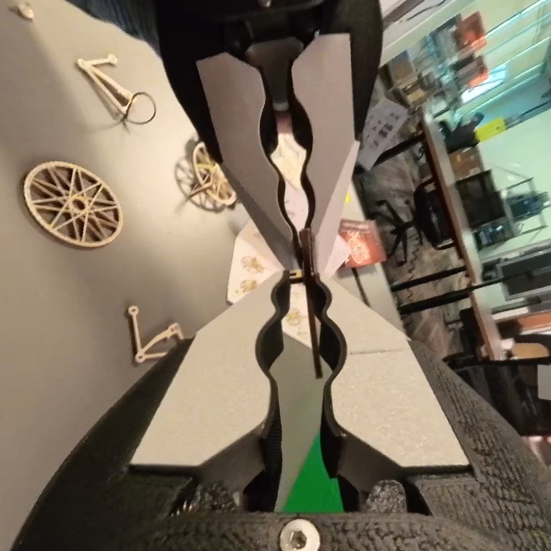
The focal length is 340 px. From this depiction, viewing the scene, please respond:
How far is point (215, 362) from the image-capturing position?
8.8 cm

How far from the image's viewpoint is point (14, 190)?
0.822 ft

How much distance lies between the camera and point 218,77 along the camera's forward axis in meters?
0.151

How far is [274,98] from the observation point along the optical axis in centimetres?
18.4

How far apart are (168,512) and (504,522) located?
0.056 metres

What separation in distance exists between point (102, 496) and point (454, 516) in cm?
6.1

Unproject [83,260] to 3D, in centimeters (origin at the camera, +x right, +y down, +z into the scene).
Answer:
(-14.0, -0.9, 26.8)

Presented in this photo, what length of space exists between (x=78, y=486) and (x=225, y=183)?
381mm

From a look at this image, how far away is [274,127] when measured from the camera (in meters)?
0.169

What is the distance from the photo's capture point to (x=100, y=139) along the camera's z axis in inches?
12.47

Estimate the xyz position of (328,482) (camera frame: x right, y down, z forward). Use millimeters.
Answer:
(56, 212, 322)

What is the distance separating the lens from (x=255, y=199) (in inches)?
6.02

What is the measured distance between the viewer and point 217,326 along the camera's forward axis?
0.103 metres

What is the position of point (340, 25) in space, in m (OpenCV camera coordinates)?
(0.028, -0.100, 0.145)

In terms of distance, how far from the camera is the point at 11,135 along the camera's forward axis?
0.263 m
